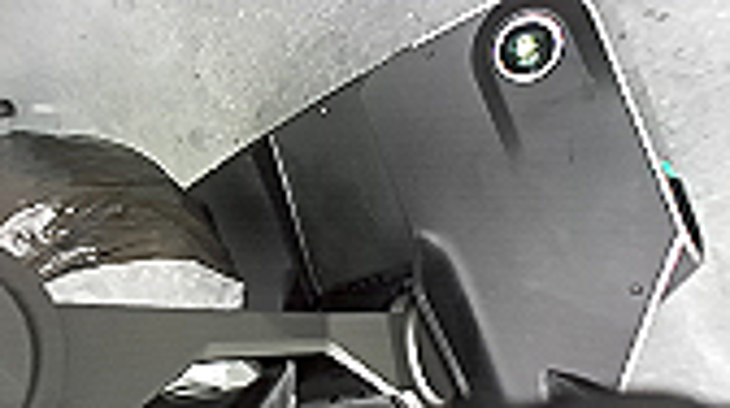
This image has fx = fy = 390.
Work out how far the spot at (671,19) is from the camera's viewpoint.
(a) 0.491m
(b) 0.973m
(a) 0.491m
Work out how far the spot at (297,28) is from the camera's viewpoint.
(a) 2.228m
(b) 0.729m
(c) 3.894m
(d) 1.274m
(b) 0.729m
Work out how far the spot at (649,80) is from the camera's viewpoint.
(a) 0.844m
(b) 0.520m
(b) 0.520m
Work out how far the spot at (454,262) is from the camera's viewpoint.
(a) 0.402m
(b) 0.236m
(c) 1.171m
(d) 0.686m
(a) 0.402m
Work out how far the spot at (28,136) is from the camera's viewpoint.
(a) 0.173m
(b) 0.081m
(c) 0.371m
(c) 0.371m
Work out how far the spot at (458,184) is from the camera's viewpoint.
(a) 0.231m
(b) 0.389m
(b) 0.389m
